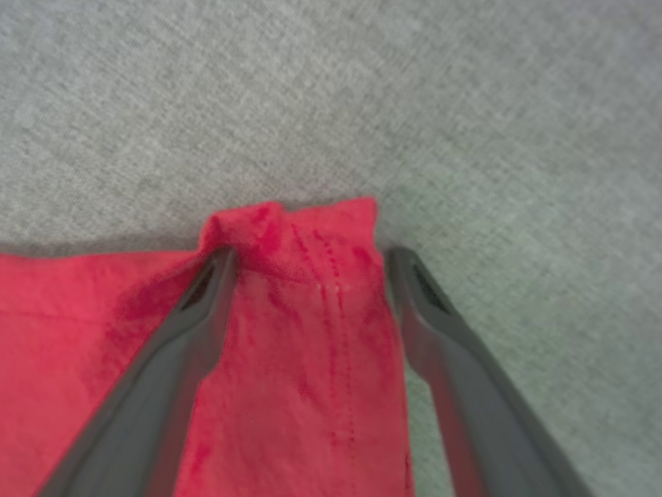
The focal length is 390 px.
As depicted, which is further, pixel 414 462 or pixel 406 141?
pixel 414 462

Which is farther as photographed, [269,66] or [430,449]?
[430,449]

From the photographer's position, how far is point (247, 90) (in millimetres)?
82

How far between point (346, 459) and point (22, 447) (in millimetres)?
93

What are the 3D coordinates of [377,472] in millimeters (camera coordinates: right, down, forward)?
(13, 64, 114)

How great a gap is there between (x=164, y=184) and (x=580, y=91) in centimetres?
9.5

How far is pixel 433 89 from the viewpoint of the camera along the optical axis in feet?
0.279

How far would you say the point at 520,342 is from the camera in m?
0.105

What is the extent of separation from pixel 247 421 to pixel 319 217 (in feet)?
0.203

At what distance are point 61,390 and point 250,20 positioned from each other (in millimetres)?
105

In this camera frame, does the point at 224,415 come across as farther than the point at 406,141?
Yes

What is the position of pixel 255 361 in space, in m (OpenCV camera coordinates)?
(-0.020, 0.030, 0.105)

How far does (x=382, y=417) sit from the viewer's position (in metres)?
0.110

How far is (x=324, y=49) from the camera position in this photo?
0.081 metres

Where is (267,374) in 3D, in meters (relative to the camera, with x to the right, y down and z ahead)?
(-0.017, 0.034, 0.106)

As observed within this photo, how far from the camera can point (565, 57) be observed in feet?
0.279

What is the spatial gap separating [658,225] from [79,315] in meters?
0.146

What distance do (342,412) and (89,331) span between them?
0.231ft

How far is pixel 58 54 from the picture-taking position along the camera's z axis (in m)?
0.078

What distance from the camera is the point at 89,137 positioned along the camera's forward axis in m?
0.083

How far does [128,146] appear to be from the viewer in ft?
0.277
